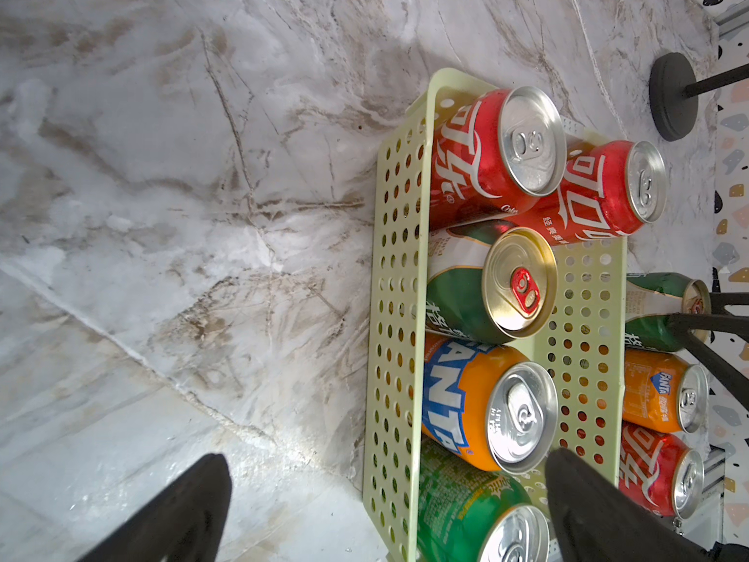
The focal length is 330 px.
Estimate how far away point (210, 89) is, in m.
0.201
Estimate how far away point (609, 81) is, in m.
0.401
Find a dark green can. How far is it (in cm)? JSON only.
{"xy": [660, 292], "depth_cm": 27.3}
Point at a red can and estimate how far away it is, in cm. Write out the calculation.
Position in the image: (660, 467)
Opposite edges: (619, 462), (702, 485)
Apparent size = √((702 − 619)² + (485 − 462)²) = 86 px
Physical size ≈ 7.1 cm
Depth = focal length × physical size / apparent size = 330 × 7.1 / 86 = 27.2 cm
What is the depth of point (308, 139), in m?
0.229
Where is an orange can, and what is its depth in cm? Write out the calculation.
Position in the image: (666, 384)
Opposite edges: (625, 388), (707, 395)
Apparent size = √((707 − 625)² + (395 − 388)²) = 82 px
Physical size ≈ 6.7 cm
Depth = focal length × physical size / apparent size = 330 × 6.7 / 82 = 27.0 cm
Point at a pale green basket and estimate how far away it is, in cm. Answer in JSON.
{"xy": [578, 346], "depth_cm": 30.0}
